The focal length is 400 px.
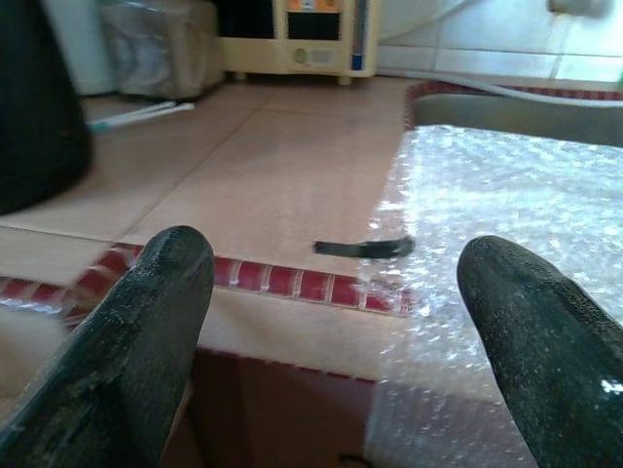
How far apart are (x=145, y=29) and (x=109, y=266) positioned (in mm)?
318

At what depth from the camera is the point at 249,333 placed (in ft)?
0.843

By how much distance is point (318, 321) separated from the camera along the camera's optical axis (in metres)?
0.235

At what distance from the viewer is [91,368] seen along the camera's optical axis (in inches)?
2.18

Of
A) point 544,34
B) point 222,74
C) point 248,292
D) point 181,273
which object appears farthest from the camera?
point 544,34

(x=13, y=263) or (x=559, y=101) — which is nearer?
(x=13, y=263)

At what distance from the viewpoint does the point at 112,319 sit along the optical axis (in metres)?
0.063

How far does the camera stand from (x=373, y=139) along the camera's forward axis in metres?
0.412

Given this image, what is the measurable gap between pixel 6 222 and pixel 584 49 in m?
0.778

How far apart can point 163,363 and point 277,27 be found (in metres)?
0.526

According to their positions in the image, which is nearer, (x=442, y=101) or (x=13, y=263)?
(x=13, y=263)

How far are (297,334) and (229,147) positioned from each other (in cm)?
22.2

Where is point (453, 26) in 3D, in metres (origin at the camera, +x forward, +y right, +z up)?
(0.619, 0.221, 0.328)

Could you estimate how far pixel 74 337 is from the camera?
61 millimetres

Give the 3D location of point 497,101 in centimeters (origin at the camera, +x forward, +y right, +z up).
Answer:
(58.2, 27.5, 19.6)

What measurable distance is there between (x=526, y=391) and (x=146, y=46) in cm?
50.3

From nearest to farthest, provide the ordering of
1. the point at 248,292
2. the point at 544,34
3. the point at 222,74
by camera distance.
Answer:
the point at 248,292, the point at 222,74, the point at 544,34

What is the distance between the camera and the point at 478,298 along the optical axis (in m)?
0.091

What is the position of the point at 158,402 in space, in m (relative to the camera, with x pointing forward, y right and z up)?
(0.067, -0.027, -0.029)

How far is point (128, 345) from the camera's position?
0.059m

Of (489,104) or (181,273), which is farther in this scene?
(489,104)

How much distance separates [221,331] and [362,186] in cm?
16.1

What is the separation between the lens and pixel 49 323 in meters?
0.226
